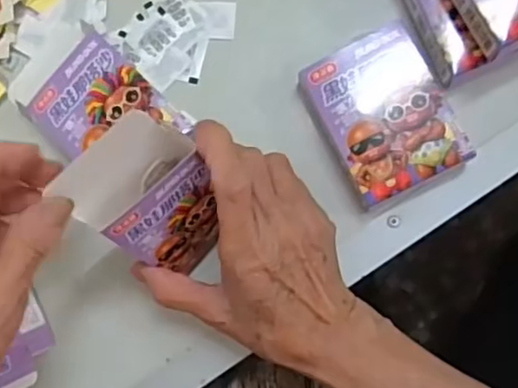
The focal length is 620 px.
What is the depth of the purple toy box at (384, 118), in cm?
36.5
